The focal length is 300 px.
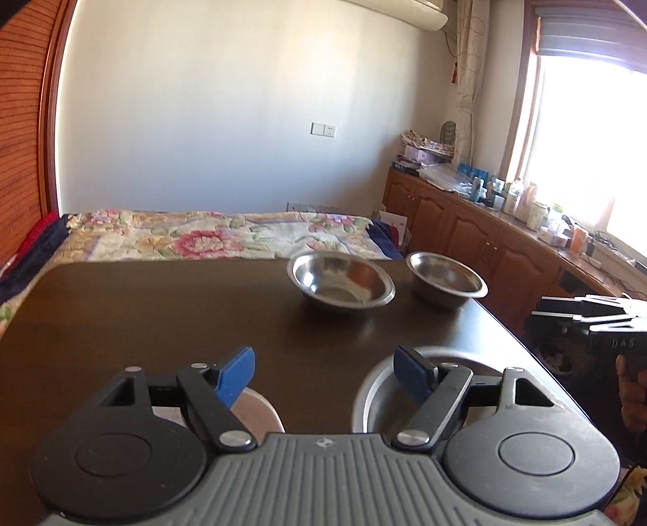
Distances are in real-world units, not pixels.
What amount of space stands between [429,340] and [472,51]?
2.25m

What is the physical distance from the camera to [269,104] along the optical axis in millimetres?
1751

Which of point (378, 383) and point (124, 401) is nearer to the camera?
point (124, 401)

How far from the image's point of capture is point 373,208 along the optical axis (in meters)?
2.40

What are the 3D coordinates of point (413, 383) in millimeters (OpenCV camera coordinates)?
(35, 41, 111)

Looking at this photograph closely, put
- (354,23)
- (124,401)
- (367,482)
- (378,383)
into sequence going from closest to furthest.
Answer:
1. (367,482)
2. (124,401)
3. (378,383)
4. (354,23)

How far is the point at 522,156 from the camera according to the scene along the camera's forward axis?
1.57 metres

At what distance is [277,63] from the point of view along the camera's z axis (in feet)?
5.27

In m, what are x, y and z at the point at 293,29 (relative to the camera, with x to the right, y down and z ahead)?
(-0.220, -1.698, 1.498)

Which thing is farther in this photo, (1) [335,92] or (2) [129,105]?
(1) [335,92]

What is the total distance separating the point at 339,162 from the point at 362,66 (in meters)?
0.78

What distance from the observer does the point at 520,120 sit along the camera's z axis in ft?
4.75

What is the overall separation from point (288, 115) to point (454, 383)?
6.937ft

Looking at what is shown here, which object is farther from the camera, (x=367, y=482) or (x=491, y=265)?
(x=491, y=265)

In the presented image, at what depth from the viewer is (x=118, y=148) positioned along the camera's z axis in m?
1.53

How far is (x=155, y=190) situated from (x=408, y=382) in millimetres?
2160

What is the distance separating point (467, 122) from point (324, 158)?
3.617 ft

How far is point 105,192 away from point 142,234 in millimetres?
1102

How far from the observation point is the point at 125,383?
0.08m

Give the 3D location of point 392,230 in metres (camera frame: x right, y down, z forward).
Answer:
(0.333, -0.251, 1.481)

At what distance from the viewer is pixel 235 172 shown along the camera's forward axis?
6.293 feet

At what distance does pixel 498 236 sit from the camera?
4.393 feet

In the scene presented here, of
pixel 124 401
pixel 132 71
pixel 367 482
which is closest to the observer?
pixel 367 482
